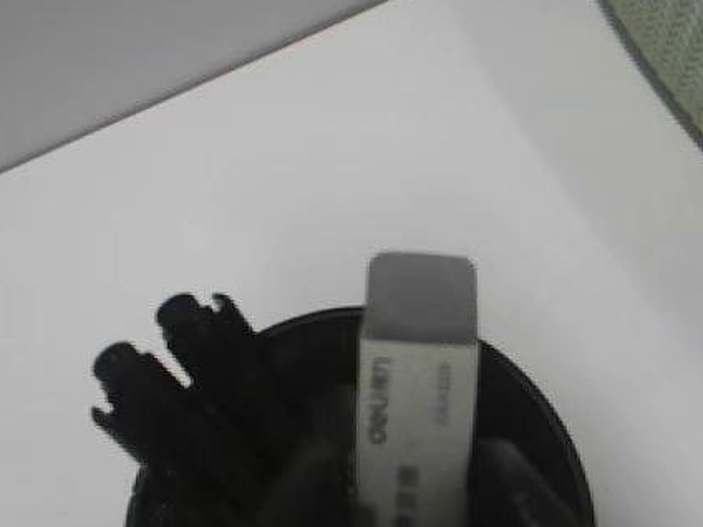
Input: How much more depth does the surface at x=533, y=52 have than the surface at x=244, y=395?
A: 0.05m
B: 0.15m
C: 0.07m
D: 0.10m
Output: B
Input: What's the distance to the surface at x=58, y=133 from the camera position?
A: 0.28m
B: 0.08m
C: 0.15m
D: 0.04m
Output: A
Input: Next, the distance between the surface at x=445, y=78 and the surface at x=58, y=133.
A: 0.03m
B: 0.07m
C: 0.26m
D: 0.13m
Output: D
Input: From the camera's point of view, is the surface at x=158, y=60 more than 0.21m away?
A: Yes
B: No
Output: A
